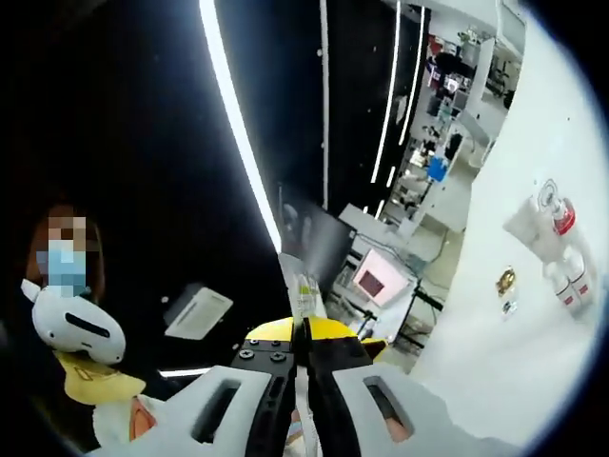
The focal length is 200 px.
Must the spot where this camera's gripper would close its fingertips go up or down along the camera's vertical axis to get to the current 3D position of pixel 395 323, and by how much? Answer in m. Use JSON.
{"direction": "down", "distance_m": 0.291}

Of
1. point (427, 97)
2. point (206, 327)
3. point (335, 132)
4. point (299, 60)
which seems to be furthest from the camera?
point (427, 97)

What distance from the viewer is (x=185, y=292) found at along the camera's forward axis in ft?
7.534

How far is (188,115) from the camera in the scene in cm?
137.1

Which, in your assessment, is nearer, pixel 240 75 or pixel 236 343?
pixel 240 75

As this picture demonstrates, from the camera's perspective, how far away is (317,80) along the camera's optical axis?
2.228 meters

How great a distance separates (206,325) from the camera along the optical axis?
272.1 centimetres

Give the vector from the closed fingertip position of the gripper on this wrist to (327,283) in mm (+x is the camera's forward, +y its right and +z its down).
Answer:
(857, 122, 213)

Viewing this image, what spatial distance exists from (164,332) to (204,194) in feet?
7.193

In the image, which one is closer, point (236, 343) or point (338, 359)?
point (338, 359)

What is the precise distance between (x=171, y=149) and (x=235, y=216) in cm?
121.6

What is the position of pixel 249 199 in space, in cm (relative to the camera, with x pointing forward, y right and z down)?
(252.2, -66.3, -39.3)

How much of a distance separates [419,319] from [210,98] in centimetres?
295.6

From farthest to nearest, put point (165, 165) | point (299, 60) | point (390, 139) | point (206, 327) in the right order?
point (390, 139) > point (206, 327) > point (299, 60) > point (165, 165)

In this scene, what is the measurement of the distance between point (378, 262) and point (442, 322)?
366 millimetres

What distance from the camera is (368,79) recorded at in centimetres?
297.2

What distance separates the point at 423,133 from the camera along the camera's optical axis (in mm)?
4476

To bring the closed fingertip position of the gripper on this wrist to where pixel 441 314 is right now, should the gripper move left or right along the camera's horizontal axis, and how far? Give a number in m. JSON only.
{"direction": "right", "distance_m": 0.489}

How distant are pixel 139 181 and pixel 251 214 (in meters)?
1.575

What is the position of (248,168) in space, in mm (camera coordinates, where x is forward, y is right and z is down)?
(1934, -532, -629)

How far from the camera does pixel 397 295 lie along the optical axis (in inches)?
30.67

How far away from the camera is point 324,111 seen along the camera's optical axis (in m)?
2.620

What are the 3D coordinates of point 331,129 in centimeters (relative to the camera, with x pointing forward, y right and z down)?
(308.7, 51.2, -168.9)

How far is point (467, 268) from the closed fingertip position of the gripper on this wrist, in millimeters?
709

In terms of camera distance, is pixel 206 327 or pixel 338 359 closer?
pixel 338 359

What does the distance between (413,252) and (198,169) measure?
3.632 m

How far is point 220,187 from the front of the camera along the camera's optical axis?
2070mm
